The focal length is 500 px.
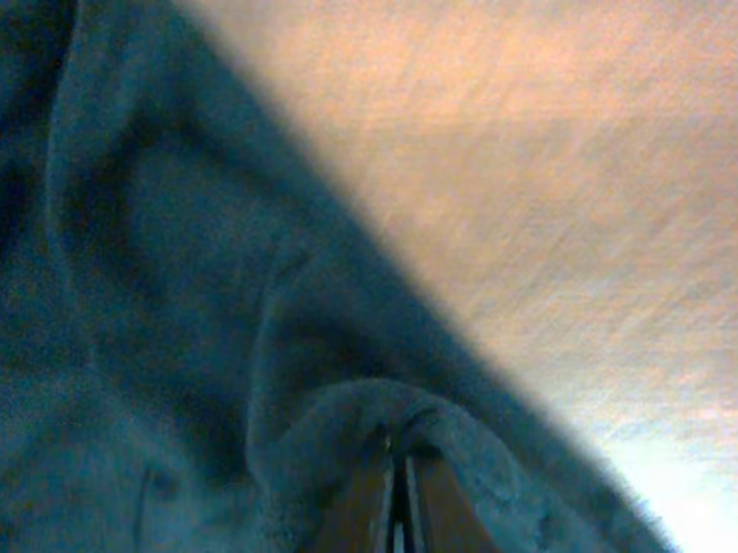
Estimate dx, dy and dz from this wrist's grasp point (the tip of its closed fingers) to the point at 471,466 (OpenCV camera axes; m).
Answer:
(0.023, 0.018, 0.042)

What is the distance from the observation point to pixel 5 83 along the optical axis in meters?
0.150

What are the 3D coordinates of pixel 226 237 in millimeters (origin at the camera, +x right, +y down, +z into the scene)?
(-41, -11, 147)

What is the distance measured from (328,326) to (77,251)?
0.246ft

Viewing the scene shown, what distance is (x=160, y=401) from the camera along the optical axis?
0.143 metres

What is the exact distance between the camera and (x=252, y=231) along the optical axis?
14.7 cm

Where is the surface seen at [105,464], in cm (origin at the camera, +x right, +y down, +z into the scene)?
(-7.4, 5.3, 14.3)

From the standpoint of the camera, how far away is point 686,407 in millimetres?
144

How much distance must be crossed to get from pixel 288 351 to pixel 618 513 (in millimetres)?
108

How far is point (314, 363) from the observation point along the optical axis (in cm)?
14.4

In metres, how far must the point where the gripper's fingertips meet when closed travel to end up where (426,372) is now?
0.050

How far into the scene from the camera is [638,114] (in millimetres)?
151

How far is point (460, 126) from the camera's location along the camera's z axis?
0.152 meters

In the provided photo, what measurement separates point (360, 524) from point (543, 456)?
101 mm

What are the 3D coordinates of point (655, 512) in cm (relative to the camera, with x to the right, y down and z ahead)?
(8.5, 7.0, 14.2)

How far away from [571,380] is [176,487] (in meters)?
0.117

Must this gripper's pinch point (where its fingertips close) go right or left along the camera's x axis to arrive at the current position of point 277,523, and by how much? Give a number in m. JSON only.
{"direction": "left", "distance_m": 0.030}

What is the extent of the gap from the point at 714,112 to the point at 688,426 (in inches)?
3.86

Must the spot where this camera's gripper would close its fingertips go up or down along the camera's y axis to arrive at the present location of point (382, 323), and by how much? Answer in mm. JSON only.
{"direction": "up", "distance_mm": 21}

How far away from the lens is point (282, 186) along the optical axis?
0.484ft

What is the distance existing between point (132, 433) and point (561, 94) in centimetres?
16.2

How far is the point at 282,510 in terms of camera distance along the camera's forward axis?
13.8 cm
